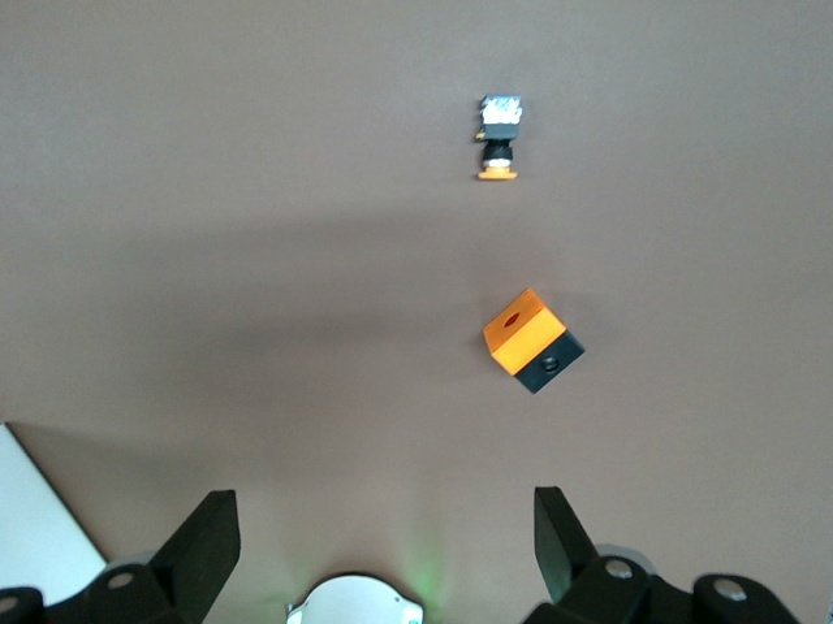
[request] Where does the orange cube near 531,338 sit, left or right, with respect to the gripper?
[reply] right
[request] From the tips of the fingers, how far forward along the approach axis is the orange cube near 531,338?
[reply] 33.6 cm
